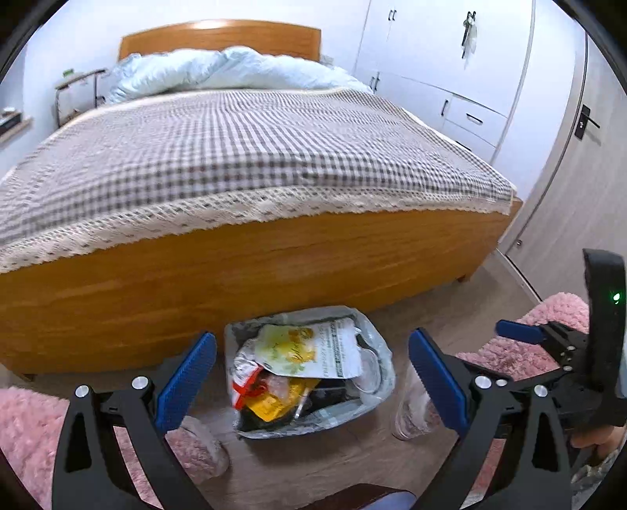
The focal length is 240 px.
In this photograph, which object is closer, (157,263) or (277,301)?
(157,263)

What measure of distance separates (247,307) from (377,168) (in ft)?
0.969

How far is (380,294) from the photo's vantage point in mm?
563

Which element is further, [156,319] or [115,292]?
[156,319]

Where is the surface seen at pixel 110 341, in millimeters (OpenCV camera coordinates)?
(-357, 136, 303)

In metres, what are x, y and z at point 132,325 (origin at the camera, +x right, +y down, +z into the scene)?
(-0.288, 0.097, 0.302)

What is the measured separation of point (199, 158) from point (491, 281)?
4.024ft

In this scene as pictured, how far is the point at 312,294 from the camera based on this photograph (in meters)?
0.437

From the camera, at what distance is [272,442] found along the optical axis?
40.9 centimetres

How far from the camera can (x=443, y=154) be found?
1.647 ft

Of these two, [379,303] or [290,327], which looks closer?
[290,327]

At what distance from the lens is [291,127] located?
0.350 meters

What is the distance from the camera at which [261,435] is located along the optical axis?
0.287 meters

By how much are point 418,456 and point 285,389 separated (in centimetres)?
41.6

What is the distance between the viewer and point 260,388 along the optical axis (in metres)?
0.333

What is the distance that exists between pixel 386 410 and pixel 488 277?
86.3cm

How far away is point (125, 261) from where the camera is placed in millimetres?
223
